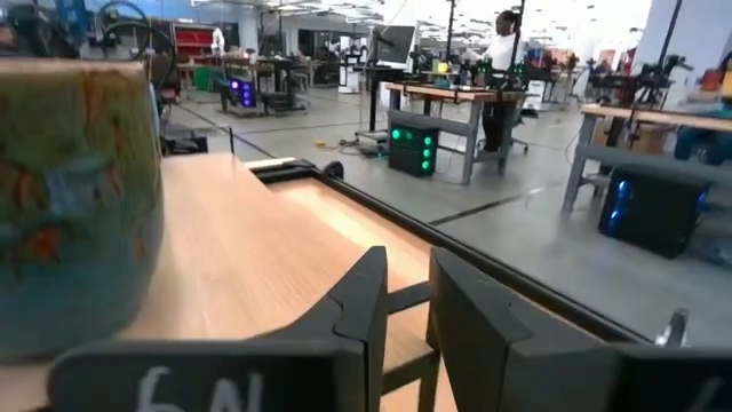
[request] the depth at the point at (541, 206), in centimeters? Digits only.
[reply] 314.5
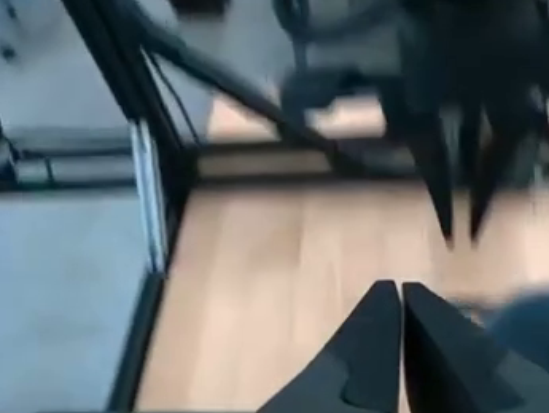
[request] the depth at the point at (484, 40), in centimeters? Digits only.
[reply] 21.0
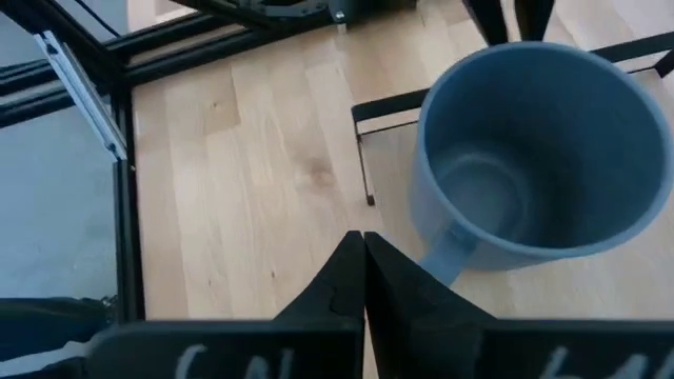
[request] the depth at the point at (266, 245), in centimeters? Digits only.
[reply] 36.9
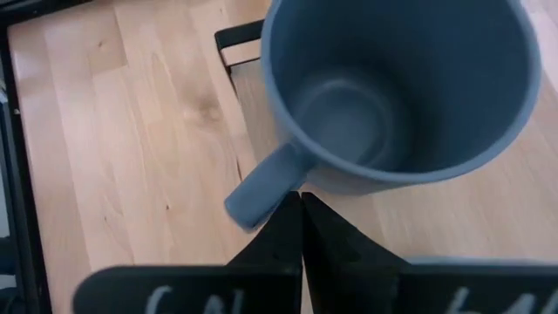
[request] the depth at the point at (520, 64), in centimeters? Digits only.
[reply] 8.9
